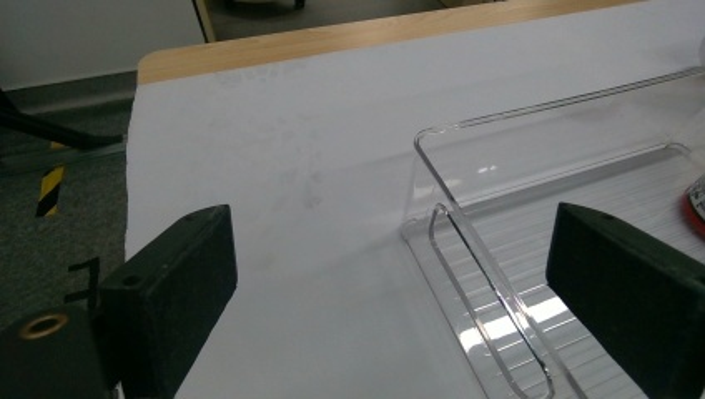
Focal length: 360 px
- How far into the scene is pixel (x=251, y=157), counting from the camera?
- 28.0 cm
- How far into the scene is pixel (x=519, y=343), counting from the camera?
- 19.4 cm
- How far into the scene is pixel (x=429, y=266), counting from the camera?
- 22.2 cm
- How far into the scene is pixel (x=549, y=358), counting from the camera?
- 12.3 cm
